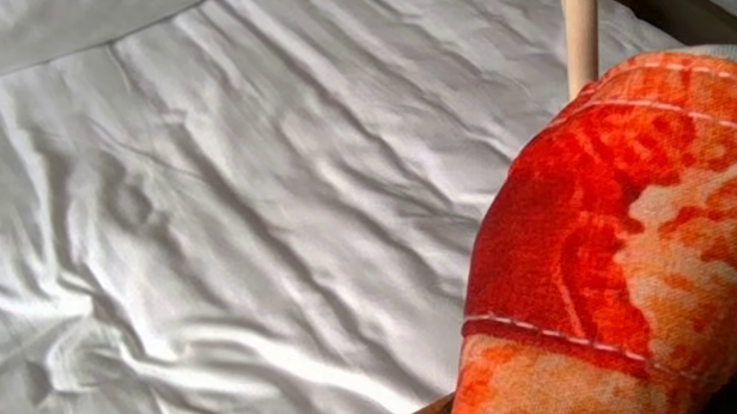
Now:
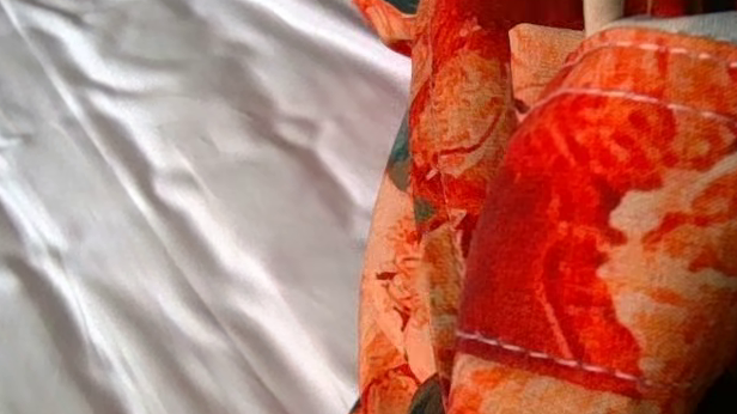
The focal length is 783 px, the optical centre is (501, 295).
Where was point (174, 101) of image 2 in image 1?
out of view
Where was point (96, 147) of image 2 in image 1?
out of view
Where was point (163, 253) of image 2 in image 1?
out of view
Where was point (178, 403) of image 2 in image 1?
out of view
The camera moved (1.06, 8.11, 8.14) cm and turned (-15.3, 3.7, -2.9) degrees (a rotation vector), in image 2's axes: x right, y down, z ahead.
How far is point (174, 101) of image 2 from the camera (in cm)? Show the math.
In image 1: out of view, so can't triangulate
Depth ≈ 37.6 cm
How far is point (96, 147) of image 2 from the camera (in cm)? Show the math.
In image 1: out of view, so can't triangulate
Depth ≈ 36.4 cm
